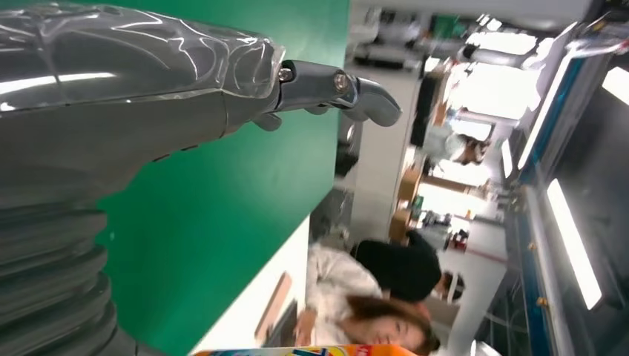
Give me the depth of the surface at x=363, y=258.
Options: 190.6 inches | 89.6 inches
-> 89.6 inches
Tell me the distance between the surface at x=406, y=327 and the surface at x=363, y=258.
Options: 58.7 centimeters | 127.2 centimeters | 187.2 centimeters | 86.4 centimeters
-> 127.2 centimeters
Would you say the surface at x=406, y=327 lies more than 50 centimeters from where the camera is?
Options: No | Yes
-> Yes
